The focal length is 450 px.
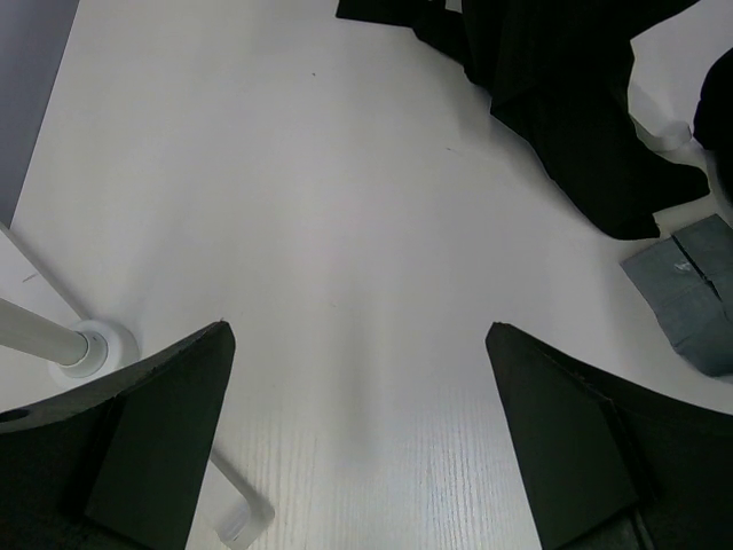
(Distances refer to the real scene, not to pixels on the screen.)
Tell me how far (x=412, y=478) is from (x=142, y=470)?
28.4cm

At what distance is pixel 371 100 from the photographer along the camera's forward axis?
45.2 cm

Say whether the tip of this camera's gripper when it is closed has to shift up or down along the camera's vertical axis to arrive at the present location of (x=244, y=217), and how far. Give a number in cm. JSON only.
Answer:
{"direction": "up", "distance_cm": 7.6}

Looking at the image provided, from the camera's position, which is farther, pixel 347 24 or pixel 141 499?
pixel 347 24

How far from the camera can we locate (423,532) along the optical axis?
1.069ft

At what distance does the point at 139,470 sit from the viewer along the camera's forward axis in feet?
0.29

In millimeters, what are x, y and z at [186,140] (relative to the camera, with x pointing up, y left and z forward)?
(135, 177, 432)

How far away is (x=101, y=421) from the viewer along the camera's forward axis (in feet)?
0.25

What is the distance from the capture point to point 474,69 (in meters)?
0.42

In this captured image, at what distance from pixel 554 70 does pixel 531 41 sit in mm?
38

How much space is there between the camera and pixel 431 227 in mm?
406

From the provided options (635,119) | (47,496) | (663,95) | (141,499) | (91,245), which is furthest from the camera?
(663,95)

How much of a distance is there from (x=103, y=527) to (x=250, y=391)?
28.7 cm

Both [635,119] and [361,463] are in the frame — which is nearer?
[361,463]

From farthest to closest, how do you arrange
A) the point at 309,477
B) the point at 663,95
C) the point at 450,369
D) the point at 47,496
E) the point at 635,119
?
the point at 663,95
the point at 635,119
the point at 450,369
the point at 309,477
the point at 47,496

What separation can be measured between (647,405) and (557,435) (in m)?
0.03

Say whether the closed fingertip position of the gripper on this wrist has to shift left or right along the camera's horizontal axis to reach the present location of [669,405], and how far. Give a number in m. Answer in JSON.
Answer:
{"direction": "right", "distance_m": 0.058}

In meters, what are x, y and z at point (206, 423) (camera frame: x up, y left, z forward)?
(-0.041, 0.046, 0.125)

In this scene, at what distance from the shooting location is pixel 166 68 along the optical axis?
460 mm

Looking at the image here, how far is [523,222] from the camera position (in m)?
0.41

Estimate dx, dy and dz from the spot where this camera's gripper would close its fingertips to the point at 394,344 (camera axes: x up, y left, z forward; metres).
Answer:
(-0.035, -0.024, 0.222)

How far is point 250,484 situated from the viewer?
1.095ft

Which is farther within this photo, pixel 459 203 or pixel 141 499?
pixel 459 203

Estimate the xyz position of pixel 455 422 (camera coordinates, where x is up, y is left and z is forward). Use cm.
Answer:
(-11.3, -6.9, 35.2)

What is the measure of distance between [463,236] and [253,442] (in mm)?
247

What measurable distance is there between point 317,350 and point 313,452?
0.08 meters

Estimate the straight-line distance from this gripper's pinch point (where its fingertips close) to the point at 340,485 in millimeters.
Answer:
231
